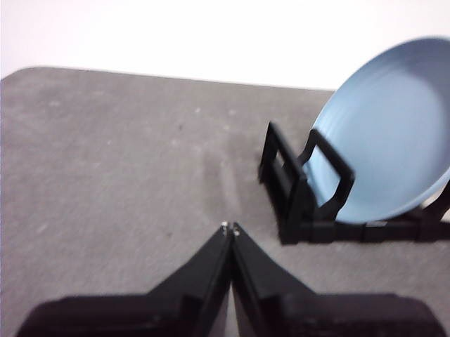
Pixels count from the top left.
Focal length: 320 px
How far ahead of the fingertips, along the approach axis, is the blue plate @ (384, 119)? 241 mm
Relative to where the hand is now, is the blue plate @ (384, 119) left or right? right
